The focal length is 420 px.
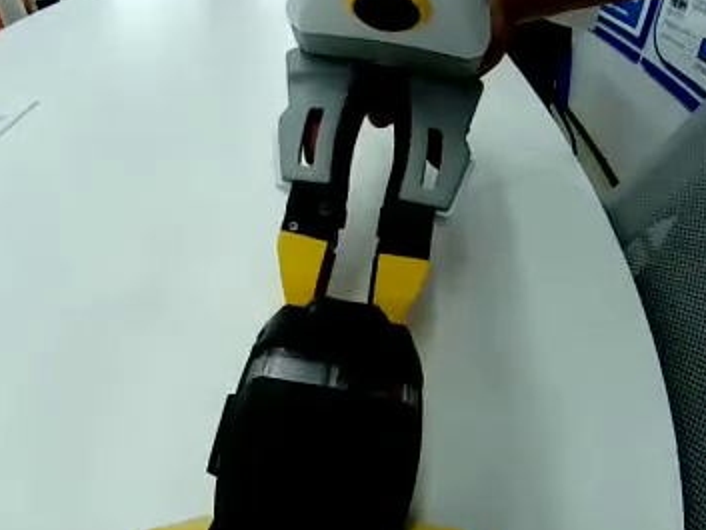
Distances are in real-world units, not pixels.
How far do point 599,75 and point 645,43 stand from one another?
545mm

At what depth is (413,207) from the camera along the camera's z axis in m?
0.183

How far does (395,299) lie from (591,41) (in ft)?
9.900

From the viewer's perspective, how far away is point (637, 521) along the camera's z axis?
0.480 feet

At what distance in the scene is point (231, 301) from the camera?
0.672ft

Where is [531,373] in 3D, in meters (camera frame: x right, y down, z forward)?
(0.092, 0.053, 0.199)

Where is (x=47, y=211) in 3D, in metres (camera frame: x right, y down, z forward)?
(-0.209, -0.044, 0.237)

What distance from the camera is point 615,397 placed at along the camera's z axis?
0.194 metres

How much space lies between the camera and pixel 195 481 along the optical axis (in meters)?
0.143

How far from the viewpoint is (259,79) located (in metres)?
0.393

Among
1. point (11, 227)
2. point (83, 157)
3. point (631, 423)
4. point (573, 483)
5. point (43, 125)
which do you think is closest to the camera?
point (573, 483)

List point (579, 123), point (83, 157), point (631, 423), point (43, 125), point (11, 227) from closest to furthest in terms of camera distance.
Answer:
point (631, 423) < point (11, 227) < point (83, 157) < point (43, 125) < point (579, 123)

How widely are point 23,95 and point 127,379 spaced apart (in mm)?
450

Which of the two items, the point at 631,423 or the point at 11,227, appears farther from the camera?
the point at 11,227

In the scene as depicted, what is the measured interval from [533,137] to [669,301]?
0.663 feet

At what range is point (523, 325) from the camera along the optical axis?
21.9 cm

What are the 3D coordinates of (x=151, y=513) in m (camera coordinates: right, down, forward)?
(-0.078, 0.095, 0.131)

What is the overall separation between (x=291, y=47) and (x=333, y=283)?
15.05 inches

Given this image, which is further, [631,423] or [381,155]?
[381,155]

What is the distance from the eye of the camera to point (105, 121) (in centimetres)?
32.2

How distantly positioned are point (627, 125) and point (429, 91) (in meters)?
2.434

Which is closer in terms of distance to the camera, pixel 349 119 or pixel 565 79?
pixel 349 119

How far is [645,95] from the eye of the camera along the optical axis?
1739 millimetres
